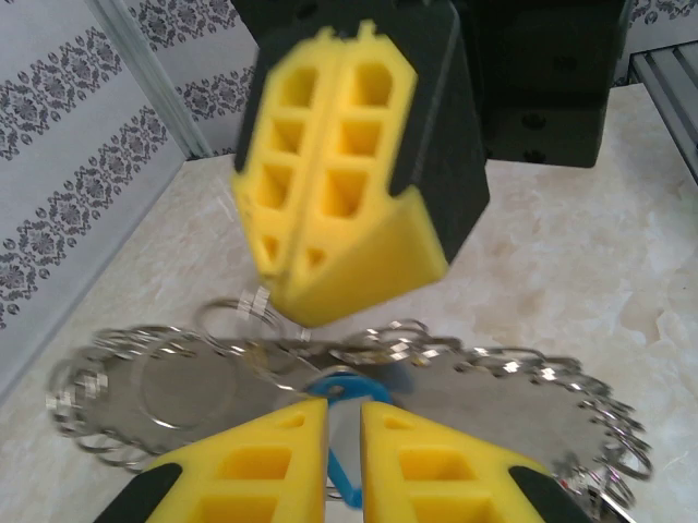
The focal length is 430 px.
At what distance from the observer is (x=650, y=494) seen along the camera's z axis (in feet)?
0.810

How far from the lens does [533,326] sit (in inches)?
13.52

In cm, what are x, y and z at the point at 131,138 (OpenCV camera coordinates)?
(-35.4, -21.3, 71.8)

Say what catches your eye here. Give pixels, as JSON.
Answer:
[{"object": "blue-capped key", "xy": [360, 386]}]

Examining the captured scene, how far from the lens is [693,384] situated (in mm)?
279

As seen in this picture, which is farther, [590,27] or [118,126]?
[118,126]

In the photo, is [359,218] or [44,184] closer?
[359,218]

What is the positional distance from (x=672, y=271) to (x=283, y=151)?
14.27 inches

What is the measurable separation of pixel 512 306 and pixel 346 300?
0.300 m

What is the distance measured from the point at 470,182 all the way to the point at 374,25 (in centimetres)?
4.2

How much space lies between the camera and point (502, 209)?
1.462 feet

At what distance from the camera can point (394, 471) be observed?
63 millimetres

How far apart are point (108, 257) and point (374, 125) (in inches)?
25.90

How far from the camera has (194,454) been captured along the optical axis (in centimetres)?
6.7

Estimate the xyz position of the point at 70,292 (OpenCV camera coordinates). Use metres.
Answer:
(-0.381, 0.039, 0.597)

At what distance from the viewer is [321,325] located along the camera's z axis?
0.347ft

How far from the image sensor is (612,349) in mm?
311
